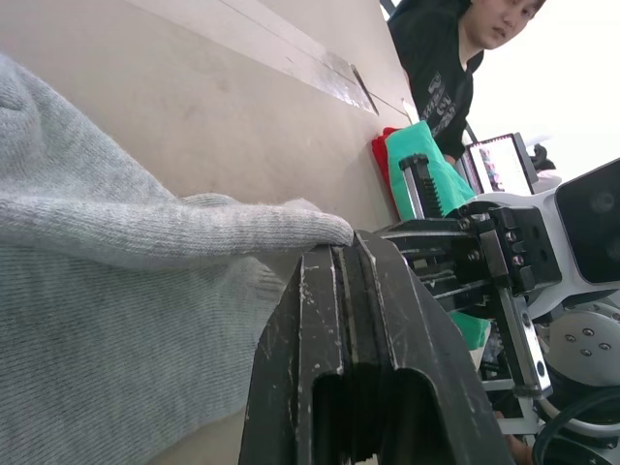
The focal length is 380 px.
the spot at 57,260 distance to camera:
10.0 cm
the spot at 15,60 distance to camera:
11.9 cm
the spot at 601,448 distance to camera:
24.8 cm
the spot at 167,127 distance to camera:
16.4 cm
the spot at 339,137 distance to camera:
32.9 cm
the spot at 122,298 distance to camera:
11.4 cm
